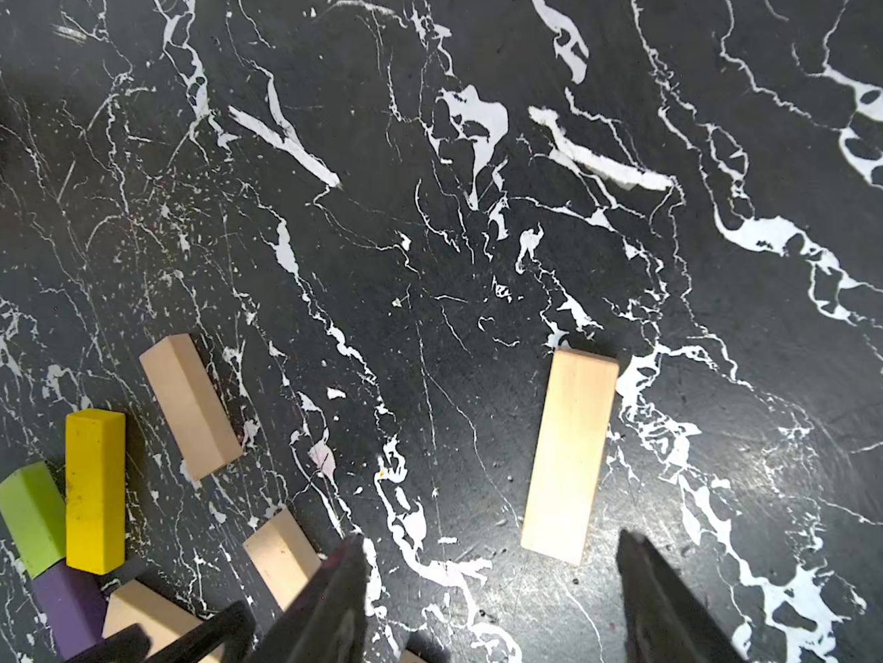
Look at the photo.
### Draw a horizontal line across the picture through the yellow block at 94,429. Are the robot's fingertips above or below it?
In the picture, the robot's fingertips are below the yellow block at 94,429.

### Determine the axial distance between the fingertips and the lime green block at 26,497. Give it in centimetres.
About 14.1 cm along the axis.

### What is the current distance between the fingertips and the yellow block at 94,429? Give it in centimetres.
Approximately 30.4 cm.

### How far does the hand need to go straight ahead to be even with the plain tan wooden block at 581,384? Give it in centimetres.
10.5 cm in the pointing direction.

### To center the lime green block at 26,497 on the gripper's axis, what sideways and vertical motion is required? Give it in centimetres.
In the gripper's own frame, pointing the fingers straight at the lime green block at 26,497 calls for a shift of 30.3 cm to the left and 14.8 cm down.

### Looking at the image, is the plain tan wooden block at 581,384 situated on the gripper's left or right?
Pretty sure it's right.

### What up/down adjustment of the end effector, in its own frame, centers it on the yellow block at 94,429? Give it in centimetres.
In gripper coordinates, the vertical correction needed to align with the yellow block at 94,429 is 10.1 cm down.

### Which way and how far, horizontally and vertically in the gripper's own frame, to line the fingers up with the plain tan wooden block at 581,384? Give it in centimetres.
The alignment correction needed for the plain tan wooden block at 581,384 in the tool frame is 3.6 cm to the right and 3.6 cm down.

